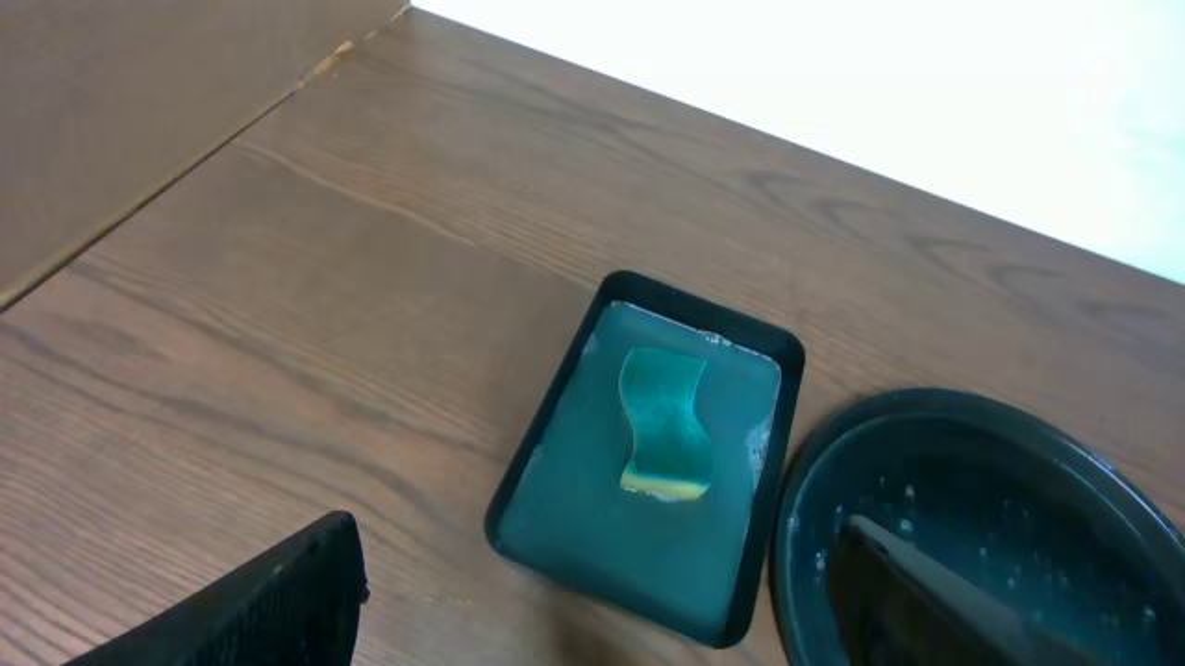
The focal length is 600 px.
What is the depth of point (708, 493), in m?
0.468
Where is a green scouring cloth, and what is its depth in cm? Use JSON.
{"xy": [669, 468], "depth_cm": 44.8}
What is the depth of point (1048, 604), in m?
0.455
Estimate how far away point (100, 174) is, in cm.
52.4
